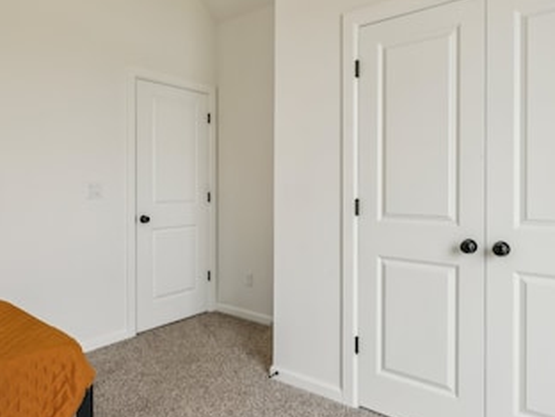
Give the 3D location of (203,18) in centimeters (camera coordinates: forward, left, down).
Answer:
(353, 67, -171)

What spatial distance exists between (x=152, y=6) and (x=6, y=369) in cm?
276

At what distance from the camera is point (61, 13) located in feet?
8.59

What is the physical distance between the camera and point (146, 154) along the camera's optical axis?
3159 millimetres

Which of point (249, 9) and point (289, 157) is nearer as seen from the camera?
point (289, 157)

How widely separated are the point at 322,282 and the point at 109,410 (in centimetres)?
128

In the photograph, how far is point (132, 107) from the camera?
3028 mm

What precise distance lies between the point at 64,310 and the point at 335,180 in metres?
2.01

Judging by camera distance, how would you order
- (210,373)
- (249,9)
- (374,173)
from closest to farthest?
(374,173)
(210,373)
(249,9)

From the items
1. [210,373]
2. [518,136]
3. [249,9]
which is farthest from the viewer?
[249,9]

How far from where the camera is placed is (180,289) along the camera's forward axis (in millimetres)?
3475

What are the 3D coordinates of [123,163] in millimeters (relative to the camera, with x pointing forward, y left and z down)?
(3007, 1171, -352)

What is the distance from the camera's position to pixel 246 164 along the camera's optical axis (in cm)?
352

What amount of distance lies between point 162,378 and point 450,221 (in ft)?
6.04

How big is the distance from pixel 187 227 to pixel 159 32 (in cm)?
163

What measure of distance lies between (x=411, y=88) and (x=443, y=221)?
0.64m

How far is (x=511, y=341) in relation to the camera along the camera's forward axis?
171 centimetres

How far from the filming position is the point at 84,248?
2820 mm

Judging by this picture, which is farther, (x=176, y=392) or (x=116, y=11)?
(x=116, y=11)

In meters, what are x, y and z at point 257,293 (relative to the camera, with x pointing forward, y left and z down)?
(3.49, 0.18, 0.71)

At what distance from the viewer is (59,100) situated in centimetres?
264

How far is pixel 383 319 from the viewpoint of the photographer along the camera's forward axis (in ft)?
6.77

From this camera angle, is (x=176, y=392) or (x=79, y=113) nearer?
(x=176, y=392)
